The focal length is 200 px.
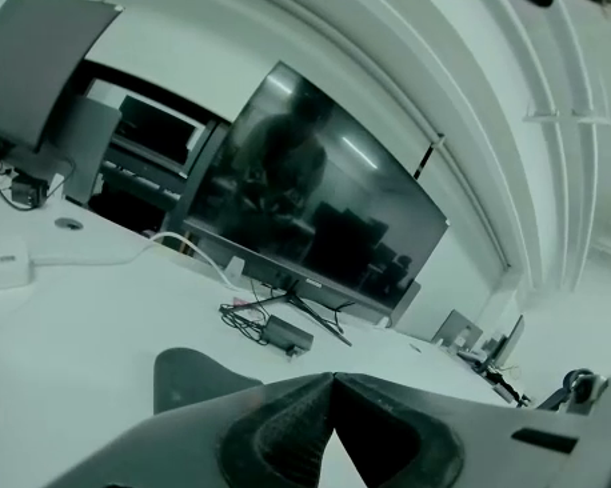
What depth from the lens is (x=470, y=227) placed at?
1.192m

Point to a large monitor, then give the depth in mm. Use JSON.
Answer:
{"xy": [311, 227], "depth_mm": 426}

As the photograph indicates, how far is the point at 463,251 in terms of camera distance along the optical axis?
123.0 cm

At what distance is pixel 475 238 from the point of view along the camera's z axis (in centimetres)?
124.2

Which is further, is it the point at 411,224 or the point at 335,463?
the point at 411,224

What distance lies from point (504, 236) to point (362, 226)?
66.69 inches

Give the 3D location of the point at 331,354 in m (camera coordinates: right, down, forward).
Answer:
(0.054, 0.240, 0.394)

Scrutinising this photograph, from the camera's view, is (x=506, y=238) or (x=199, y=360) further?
(x=506, y=238)

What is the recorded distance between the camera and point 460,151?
901 millimetres

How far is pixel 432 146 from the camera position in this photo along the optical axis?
3.082 feet

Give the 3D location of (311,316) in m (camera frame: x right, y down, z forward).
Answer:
(0.014, 0.193, 0.511)

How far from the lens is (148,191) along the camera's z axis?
2.549 ft

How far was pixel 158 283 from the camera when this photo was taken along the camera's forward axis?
0.328 meters

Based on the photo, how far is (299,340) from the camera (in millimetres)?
309

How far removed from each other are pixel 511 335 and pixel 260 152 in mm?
1417

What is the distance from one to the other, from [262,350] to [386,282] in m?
0.381

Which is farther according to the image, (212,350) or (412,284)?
(412,284)

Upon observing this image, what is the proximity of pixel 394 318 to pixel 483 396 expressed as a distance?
0.559 metres
